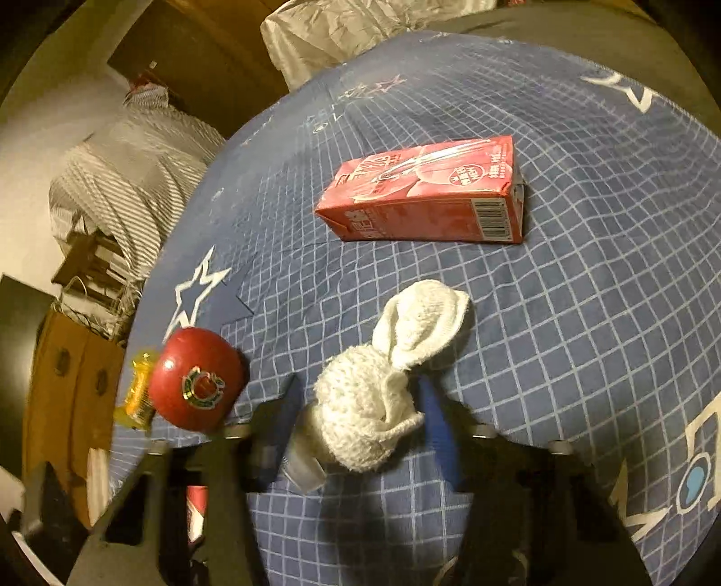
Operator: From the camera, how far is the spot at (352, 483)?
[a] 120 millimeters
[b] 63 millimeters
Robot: a
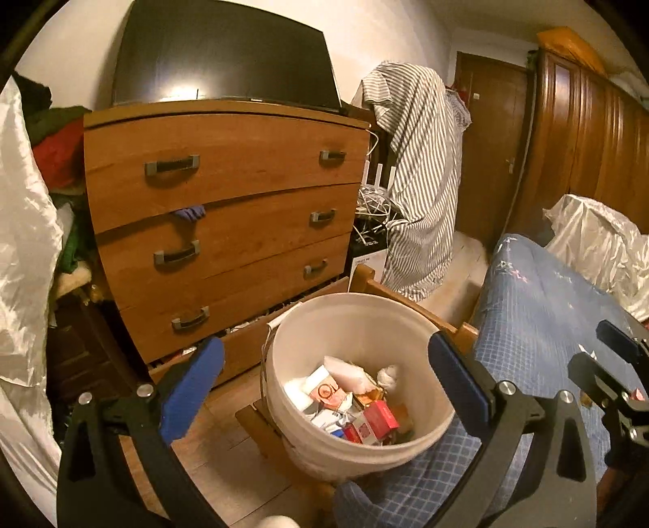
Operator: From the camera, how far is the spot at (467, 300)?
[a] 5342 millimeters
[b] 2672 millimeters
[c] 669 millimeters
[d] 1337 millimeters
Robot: d
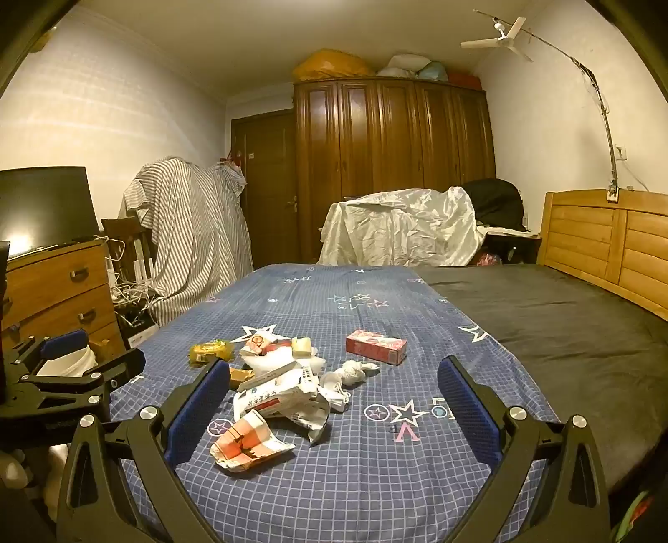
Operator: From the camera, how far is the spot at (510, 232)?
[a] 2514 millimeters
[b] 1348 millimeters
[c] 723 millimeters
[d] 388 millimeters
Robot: b
